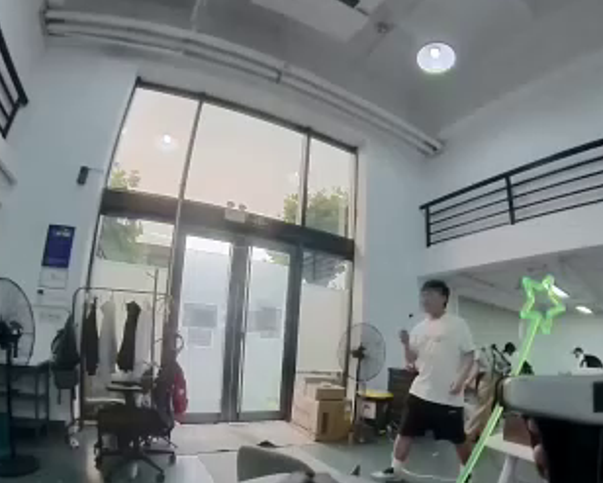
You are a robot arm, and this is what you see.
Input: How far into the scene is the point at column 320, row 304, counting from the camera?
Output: around 165.2 in
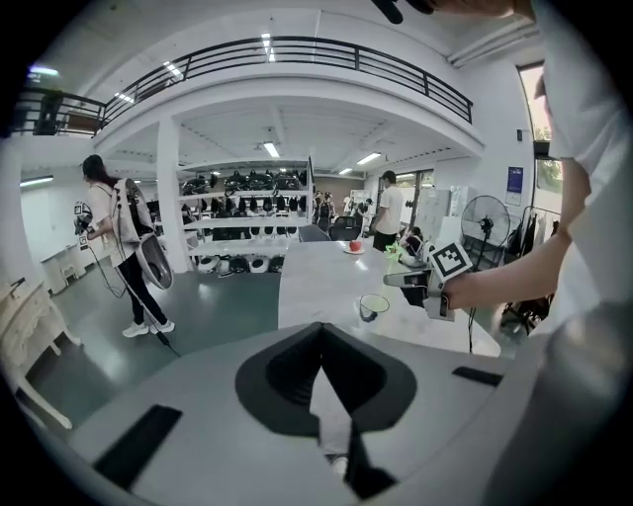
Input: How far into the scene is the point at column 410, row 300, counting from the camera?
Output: around 13.1 in
